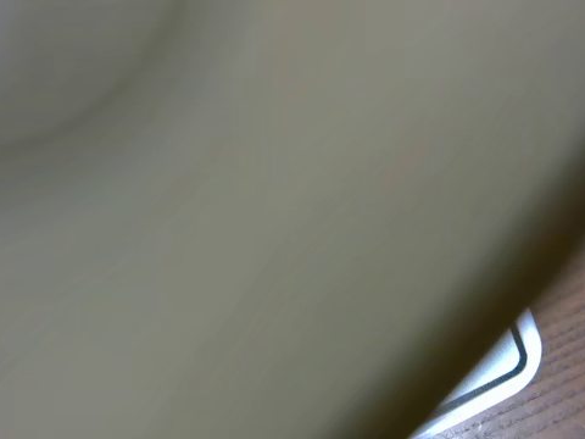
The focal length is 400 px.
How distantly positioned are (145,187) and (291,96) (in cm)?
5.1

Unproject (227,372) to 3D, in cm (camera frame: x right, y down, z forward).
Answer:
(-1.9, 4.4, 11.3)

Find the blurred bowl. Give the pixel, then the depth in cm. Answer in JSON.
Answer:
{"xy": [202, 209], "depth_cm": 11.7}

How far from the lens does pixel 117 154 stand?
0.117m

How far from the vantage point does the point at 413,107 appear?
12.0 cm

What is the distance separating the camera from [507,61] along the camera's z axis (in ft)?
0.376

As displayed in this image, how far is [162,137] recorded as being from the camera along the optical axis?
116 millimetres

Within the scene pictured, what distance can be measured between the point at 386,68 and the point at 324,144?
29 millimetres

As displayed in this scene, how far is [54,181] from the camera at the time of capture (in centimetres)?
11.6

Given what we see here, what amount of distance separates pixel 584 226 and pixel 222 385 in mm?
116

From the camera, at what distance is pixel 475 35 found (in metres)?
0.114

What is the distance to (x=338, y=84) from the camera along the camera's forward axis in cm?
11.5

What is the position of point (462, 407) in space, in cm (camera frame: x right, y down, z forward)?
(4.4, 4.9, 10.3)

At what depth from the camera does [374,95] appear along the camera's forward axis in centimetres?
11.8

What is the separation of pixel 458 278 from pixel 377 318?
28mm
